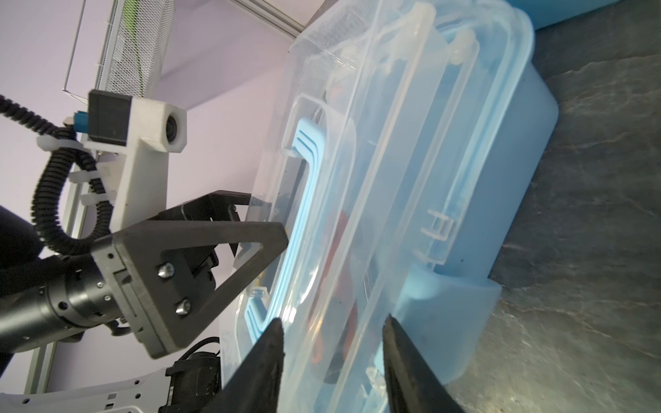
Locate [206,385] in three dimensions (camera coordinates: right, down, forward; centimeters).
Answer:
(-18.9, 26.1, 35.2)

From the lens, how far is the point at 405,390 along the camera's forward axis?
0.069 metres

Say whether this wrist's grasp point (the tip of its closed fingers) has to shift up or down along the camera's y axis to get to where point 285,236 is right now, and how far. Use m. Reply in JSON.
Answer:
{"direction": "up", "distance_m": 0.029}

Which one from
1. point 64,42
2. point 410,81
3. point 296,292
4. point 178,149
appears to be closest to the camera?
point 410,81

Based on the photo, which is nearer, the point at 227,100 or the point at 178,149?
the point at 178,149

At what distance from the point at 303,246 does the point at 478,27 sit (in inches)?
4.51

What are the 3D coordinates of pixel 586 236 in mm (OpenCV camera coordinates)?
(128, 16, 116)

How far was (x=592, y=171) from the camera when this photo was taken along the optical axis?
4.62 inches

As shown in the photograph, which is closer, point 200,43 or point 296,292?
point 296,292

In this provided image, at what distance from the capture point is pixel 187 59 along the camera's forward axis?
604mm

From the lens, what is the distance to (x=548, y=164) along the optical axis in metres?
0.133

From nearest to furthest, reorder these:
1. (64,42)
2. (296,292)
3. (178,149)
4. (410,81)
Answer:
(410,81) → (296,292) → (178,149) → (64,42)

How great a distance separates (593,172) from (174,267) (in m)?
0.220

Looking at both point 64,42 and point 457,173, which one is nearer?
point 457,173

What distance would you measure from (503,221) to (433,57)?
0.102m

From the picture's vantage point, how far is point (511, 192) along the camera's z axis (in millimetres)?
131

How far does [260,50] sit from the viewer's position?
669 millimetres

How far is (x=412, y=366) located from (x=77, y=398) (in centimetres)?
46.2

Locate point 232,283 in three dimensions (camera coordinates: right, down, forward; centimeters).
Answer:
(-5.8, 4.5, 13.7)

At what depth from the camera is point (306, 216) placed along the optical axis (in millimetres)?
126

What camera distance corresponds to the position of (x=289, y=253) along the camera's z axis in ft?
0.448

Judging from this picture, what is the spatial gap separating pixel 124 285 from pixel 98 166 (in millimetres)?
95

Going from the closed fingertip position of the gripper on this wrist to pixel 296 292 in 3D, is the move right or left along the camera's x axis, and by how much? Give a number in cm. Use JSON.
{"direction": "left", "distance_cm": 1.9}

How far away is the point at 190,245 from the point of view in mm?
126

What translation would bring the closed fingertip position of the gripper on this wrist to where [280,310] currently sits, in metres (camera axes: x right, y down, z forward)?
(-0.029, 0.007, 0.036)

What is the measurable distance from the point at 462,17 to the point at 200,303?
17.1cm

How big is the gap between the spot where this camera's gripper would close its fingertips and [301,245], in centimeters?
4.5
